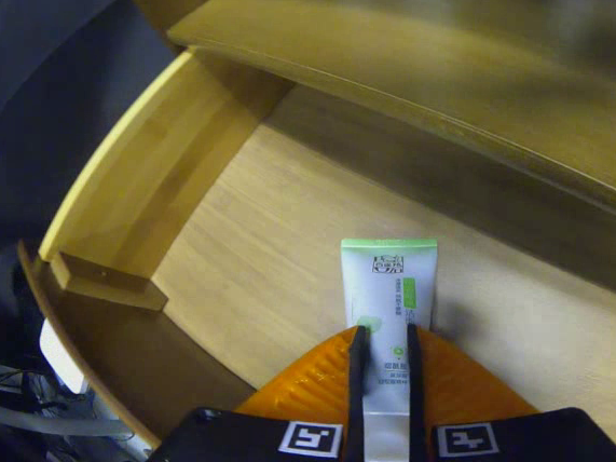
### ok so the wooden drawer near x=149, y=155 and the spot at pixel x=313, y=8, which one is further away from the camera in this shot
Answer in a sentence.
Given the wooden drawer near x=149, y=155 and the spot at pixel x=313, y=8, the farther one from the lens is the wooden drawer near x=149, y=155.

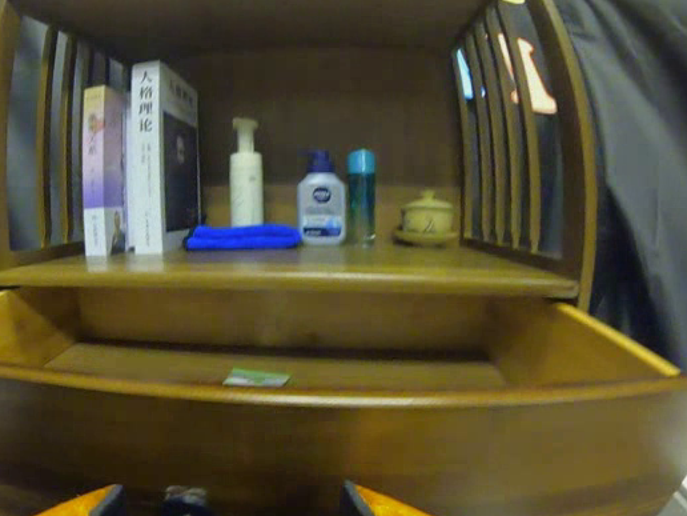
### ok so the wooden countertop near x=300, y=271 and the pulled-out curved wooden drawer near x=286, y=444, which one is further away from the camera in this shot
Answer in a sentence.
Given the wooden countertop near x=300, y=271 and the pulled-out curved wooden drawer near x=286, y=444, the farther one from the lens is the wooden countertop.

